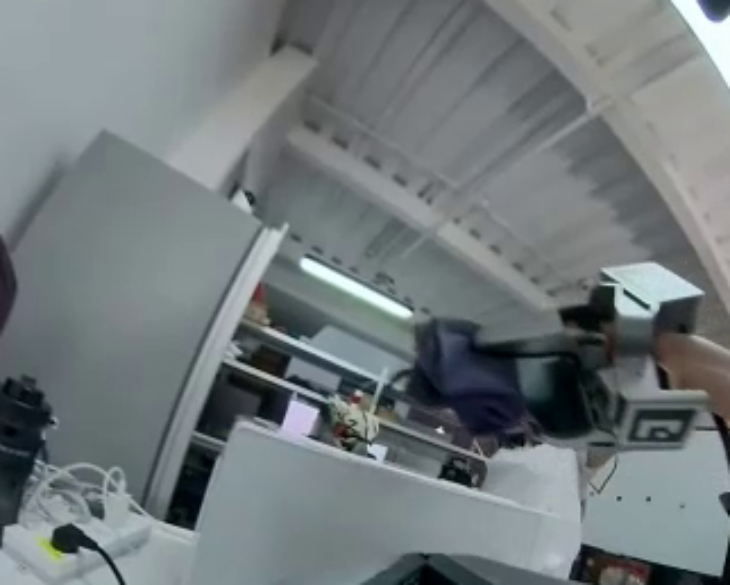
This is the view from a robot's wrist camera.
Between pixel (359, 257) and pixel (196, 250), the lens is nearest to pixel (196, 250).
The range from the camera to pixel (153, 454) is 68 cm.
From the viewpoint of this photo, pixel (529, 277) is 294 cm away.
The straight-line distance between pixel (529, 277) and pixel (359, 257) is 177 cm.
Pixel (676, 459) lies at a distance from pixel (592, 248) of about 166 cm.
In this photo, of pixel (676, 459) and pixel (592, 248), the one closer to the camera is pixel (676, 459).
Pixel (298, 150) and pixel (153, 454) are 223 cm apart.
